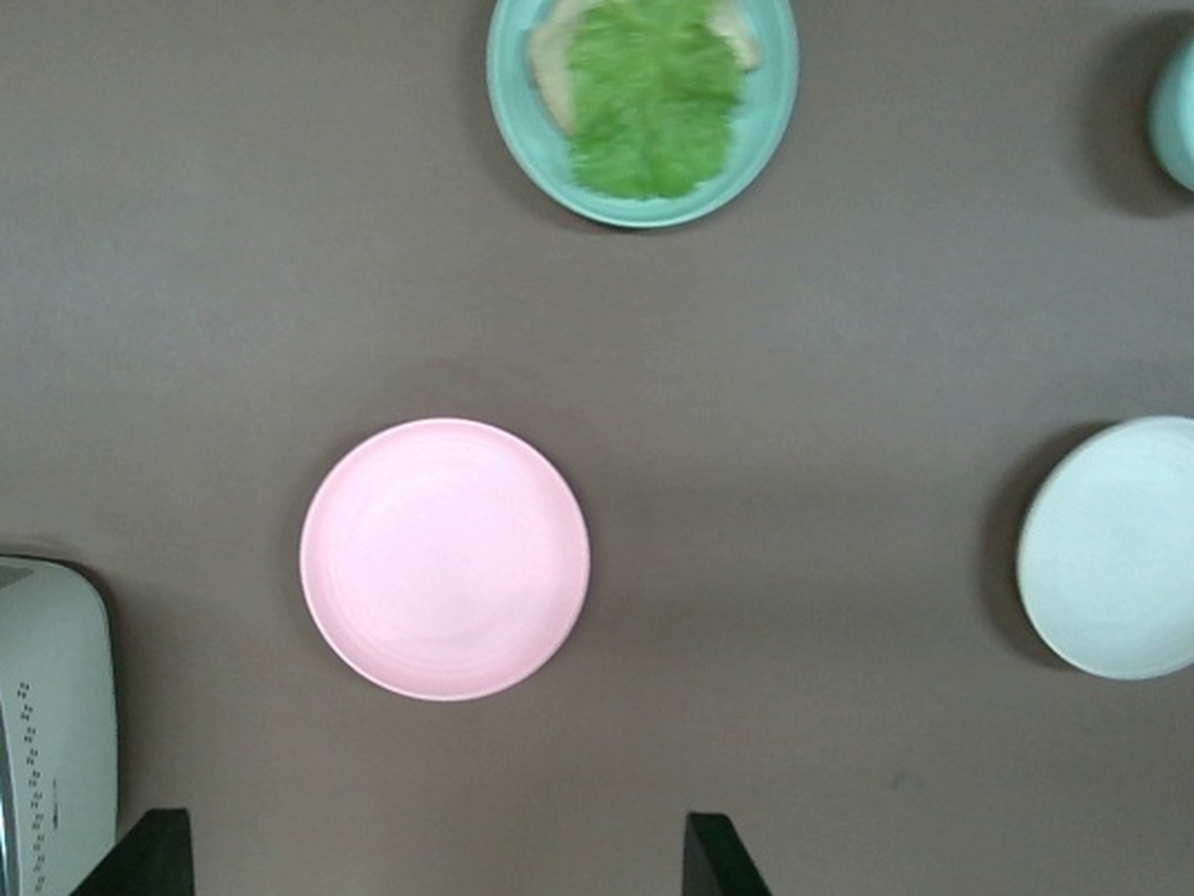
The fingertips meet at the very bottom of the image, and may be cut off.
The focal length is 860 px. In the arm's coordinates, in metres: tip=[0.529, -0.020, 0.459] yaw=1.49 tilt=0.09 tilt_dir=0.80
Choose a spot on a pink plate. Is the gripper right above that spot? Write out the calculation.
Pink plate: at (447, 533)
Going straight down, the gripper lands at: (433, 539)
Gap right in the image: about 0.010 m
Gap up in the image: about 0.004 m
Image right, in the arm's axes = (cos(yaw), sin(yaw)) = (cos(1.49), sin(1.49)) = (0.081, 0.997)
Image up, in the arm's axes = (-sin(yaw), cos(yaw)) = (-0.997, 0.081)
Move = gap right * image right + gap up * image up = 0.010 * (0.081, 0.997) + 0.004 * (-0.997, 0.081) = (-0.003, 0.010) m
Target = tip + move = (0.529, -0.020) + (-0.003, 0.010) = (0.526, -0.010) m
Distance to move = sqrt((-0.003)^2 + 0.010^2) = 0.010 m
Lined up (within 0.02 m)? 0.010 < 0.02, so yes
